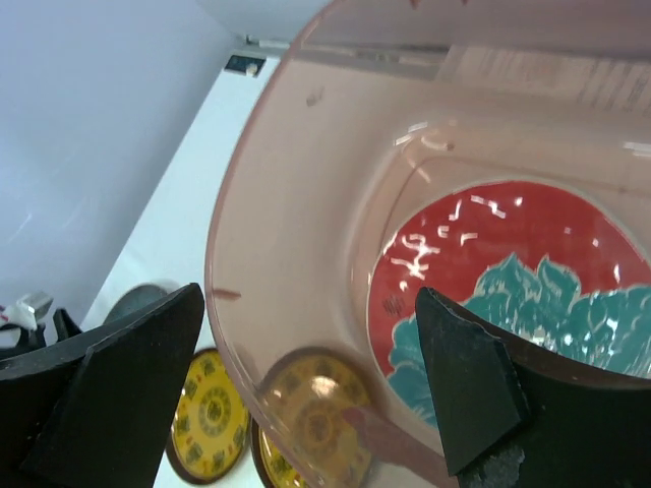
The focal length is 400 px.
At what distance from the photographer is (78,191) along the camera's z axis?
2.217ft

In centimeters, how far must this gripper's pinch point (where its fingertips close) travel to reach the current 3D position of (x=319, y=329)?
28.6

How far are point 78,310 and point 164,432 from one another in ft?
2.539

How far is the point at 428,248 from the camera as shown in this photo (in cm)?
37.3

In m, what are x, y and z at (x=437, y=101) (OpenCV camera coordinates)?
(0.122, -0.162, 0.431)

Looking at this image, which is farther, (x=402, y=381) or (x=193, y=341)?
(x=402, y=381)

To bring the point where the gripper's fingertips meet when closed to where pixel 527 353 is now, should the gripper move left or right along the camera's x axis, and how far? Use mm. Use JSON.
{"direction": "right", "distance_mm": 49}

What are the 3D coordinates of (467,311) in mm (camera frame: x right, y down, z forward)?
(41, 18, 116)

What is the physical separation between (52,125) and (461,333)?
723mm

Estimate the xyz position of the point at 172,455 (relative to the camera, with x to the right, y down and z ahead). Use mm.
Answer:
(-186, 249, 477)

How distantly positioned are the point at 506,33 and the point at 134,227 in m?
0.683

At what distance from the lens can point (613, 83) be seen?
1.115 ft

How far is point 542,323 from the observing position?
303 millimetres

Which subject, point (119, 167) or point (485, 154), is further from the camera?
point (119, 167)

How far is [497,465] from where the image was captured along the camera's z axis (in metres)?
0.080

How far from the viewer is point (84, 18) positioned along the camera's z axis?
588mm

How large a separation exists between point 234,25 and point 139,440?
0.737m

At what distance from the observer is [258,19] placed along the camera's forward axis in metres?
0.609

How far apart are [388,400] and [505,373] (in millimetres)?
305

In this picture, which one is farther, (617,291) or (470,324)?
(617,291)

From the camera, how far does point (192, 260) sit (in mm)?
592

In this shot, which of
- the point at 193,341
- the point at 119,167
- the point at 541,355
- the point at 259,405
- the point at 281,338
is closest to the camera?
the point at 541,355

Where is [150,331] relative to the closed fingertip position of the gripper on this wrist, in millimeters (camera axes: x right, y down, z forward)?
(-40, 5, -45)

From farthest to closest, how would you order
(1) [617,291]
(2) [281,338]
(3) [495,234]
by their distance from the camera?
(2) [281,338], (3) [495,234], (1) [617,291]

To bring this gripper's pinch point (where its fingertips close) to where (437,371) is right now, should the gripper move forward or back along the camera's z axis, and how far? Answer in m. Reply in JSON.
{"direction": "back", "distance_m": 0.027}

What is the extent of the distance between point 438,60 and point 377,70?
0.080 meters

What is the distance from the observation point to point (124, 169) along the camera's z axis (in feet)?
2.333
